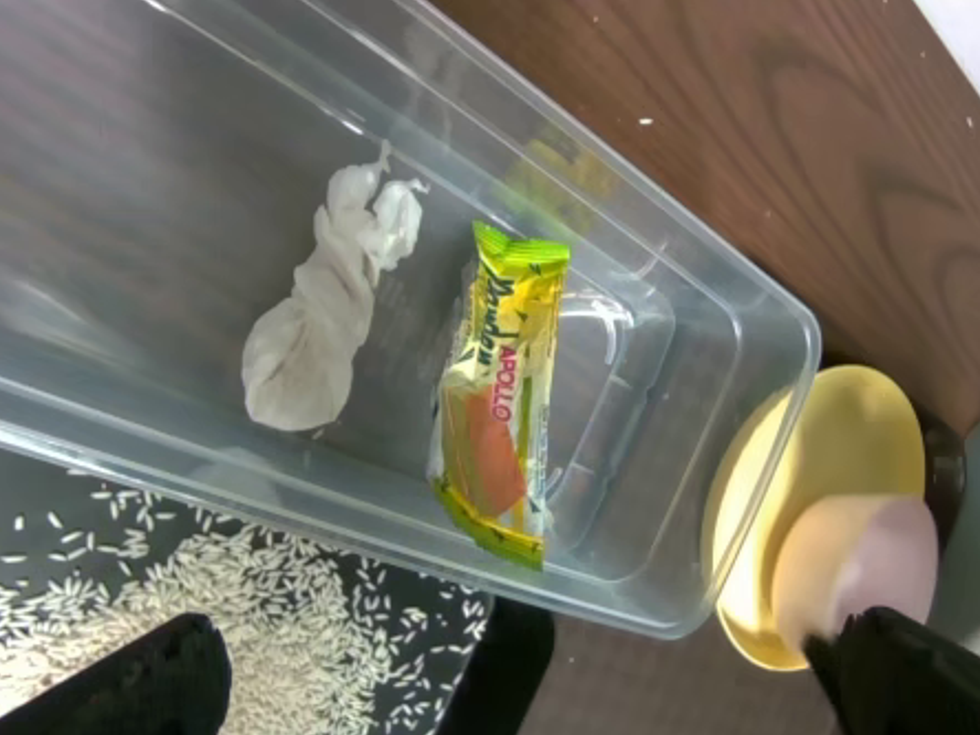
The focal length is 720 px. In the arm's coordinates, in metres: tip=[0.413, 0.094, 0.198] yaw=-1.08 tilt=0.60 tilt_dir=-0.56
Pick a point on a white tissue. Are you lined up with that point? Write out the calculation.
White tissue: pixel (310, 332)
Spot straight below the gripper: (262, 417)
Gap right in the image ≈ 0.017 m
Gap up in the image ≈ 0.028 m
Image right, in the arm's axes = (cos(yaw), sin(yaw)) = (cos(-1.08), sin(-1.08)) = (0.471, -0.882)
Image up, in the arm's axes = (-sin(yaw), cos(yaw)) = (0.882, 0.471)
Move = gap right · image right + gap up · image up = 0.017 · (0.471, -0.882) + 0.028 · (0.882, 0.471) = (0.033, -0.002) m
New position = tip + move = (0.413, 0.094) + (0.033, -0.002) = (0.446, 0.092) m
Distance to move = √(0.033² + (-0.002)²) = 0.033 m
Lined up (within 0.02 m)? 0.033 ≥ 0.02, so no
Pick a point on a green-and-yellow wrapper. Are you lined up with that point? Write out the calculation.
Green-and-yellow wrapper: pixel (495, 385)
Spot straight below the gripper: (262, 417)
Gap right in the image ≈ 0.076 m
Gap up in the image ≈ 0.009 m
Image right, in the arm's axes = (cos(yaw), sin(yaw)) = (cos(-1.08), sin(-1.08)) = (0.471, -0.882)
Image up, in the arm's axes = (-sin(yaw), cos(yaw)) = (0.882, 0.471)
Move = gap right · image right + gap up · image up = 0.076 · (0.471, -0.882) + 0.009 · (0.882, 0.471) = (0.044, -0.063) m
New position = tip + move = (0.413, 0.094) + (0.044, -0.063) = (0.457, 0.031) m
Distance to move = √(0.044² + (-0.063)²) = 0.077 m
Lined up (within 0.02 m)? 0.077 ≥ 0.02, so no
